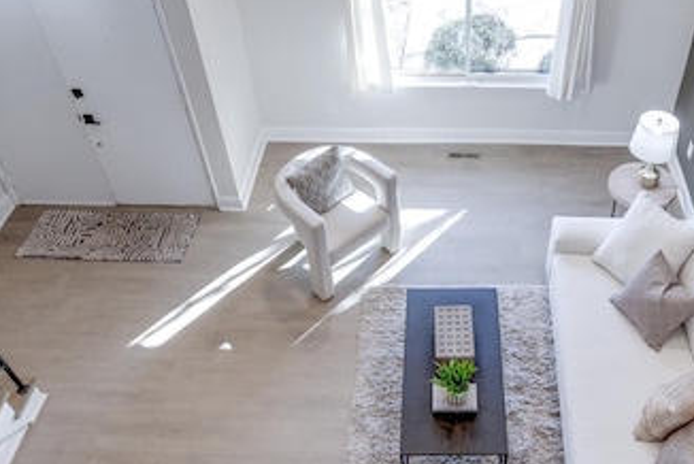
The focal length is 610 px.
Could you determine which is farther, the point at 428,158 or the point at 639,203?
the point at 428,158

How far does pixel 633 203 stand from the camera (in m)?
3.63

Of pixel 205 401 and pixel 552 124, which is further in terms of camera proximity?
pixel 552 124

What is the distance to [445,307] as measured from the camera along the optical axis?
11.4 ft

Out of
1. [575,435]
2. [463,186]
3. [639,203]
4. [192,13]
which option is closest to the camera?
[575,435]

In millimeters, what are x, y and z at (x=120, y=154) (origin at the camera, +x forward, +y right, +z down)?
(4992, -1682, -597)

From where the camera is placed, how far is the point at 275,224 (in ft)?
16.3

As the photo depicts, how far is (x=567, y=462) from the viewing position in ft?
9.64

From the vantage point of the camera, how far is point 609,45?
4764 millimetres

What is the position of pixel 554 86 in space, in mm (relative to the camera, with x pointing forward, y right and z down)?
(4934, 1761, -1231)

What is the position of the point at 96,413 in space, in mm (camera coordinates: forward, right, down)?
(3821, -1406, 1050)

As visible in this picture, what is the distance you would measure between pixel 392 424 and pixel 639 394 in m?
1.35

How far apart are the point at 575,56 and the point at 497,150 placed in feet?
3.60

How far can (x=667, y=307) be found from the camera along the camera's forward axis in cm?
308

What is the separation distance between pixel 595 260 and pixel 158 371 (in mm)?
2774

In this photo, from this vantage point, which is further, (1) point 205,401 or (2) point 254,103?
(2) point 254,103

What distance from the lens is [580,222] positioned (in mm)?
3724

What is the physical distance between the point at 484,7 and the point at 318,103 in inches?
66.0

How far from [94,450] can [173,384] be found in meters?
0.52

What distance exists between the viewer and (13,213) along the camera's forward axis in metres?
5.33

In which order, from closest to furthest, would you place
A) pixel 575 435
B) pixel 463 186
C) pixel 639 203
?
pixel 575 435
pixel 639 203
pixel 463 186

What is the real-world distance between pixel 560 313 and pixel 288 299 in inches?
73.3

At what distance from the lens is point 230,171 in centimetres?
494
